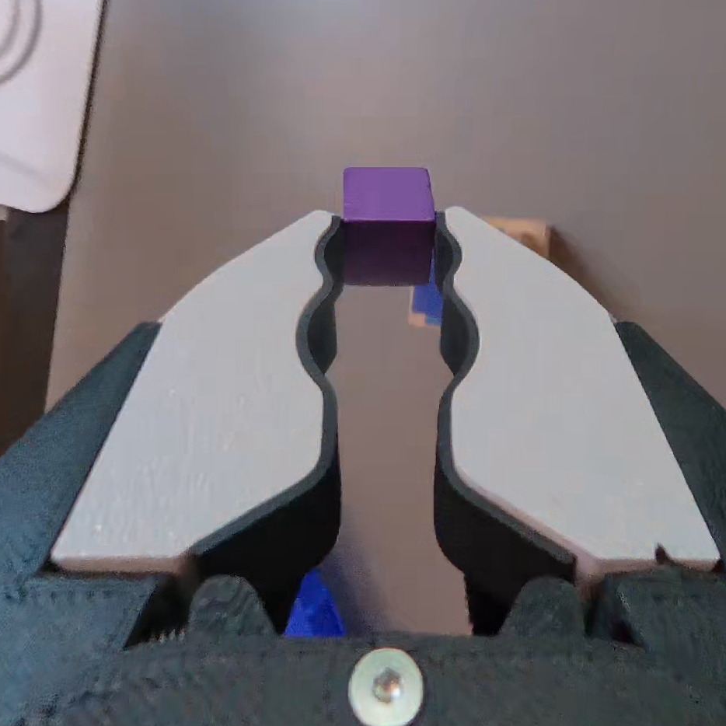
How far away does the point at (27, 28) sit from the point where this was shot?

35.9 cm

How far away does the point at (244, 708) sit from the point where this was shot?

5.4 cm

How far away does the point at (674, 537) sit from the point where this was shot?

6.8 cm

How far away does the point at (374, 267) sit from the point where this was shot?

14.1 cm

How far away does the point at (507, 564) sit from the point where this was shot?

7.4 cm

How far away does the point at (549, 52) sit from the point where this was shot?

27.7 cm

